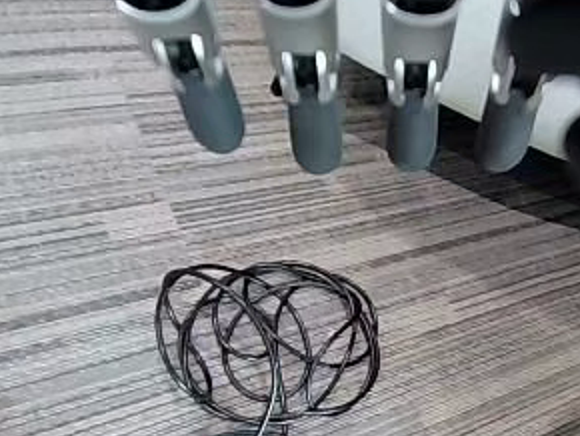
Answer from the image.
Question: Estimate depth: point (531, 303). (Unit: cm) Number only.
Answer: 80.8

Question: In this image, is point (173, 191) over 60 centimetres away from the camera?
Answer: yes

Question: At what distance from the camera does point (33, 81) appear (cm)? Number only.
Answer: 77.1

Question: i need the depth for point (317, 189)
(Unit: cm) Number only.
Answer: 79.9

